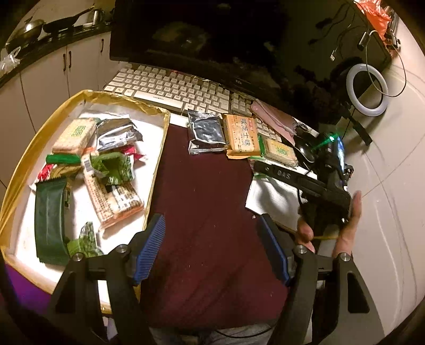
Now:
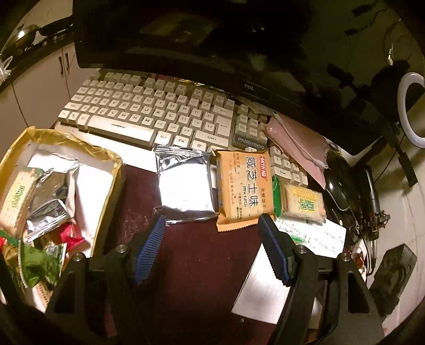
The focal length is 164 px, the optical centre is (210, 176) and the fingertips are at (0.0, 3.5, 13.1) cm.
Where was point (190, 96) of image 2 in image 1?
[201, 86]
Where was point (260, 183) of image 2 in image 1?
[250, 133]
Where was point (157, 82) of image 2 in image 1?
[178, 75]
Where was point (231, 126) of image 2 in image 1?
[228, 104]
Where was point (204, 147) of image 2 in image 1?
[214, 113]
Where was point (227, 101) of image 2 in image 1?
[225, 90]
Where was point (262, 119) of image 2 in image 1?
[247, 102]
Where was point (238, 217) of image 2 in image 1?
[239, 150]
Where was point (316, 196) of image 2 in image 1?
[288, 148]
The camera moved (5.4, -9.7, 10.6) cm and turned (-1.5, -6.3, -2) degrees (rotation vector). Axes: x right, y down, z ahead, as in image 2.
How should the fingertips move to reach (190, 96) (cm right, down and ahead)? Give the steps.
Match in image 1: (201, 86)
Lens distortion: noticeable, but triangulation still works here
With the camera's turn undone = (201, 86) rotated by (1.5, 6.3, 2) degrees = (222, 80)
Disparity in x = 222 - 190 = 32 px
Pixels from centre = 222 - 210 = 12 px
Depth = (focal length × move right - pixels from centre × move ahead) / disparity = (164 × 5.4 - 12 × 10.6) / 32 = (885.6 - 127.2) / 32 = 758.4 / 32 = 23.7 cm
Right of the camera ≈ -3.2 cm
Down from the camera ≈ -12.5 cm
From the fingertips = (right, down, depth) - fingertips = (-3.2, -12.5, 23.7) - (0.0, 3.5, 13.1) = (-3.2, -16.0, 10.6) cm
Between the fingers? no
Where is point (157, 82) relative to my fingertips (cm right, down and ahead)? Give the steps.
Match in image 1: (178, 75)
Lens distortion: noticeable, but triangulation still works here
With the camera's turn undone = (178, 75) rotated by (1.5, 6.3, 2) degrees = (200, 70)
Disparity in x = 200 - 157 = 43 px
Pixels from centre = 200 - 210 = -10 px
Depth = (focal length × move right - pixels from centre × move ahead) / disparity = (164 × 5.4 - (-10) × 10.6) / 43 = (885.6 - (-106)) / 43 = 991.6 / 43 = 23.1 cm
Right of the camera ≈ -9.0 cm
Down from the camera ≈ -15.7 cm
From the fingertips = (right, down, depth) - fingertips = (-9.0, -15.7, 23.1) - (0.0, 3.5, 13.1) = (-9.0, -19.2, 10.0) cm
Between the fingers? no
